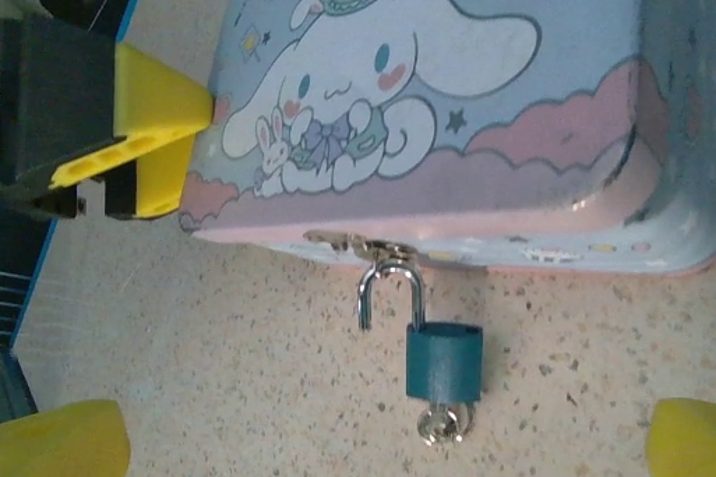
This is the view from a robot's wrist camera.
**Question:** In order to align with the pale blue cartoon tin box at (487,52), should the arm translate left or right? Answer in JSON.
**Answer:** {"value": "right"}

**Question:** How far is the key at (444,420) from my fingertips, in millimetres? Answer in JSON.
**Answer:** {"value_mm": 95}

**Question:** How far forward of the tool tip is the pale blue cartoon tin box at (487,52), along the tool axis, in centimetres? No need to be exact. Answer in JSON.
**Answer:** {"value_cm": 6}

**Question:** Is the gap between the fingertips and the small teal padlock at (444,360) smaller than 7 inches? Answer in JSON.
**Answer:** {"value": true}

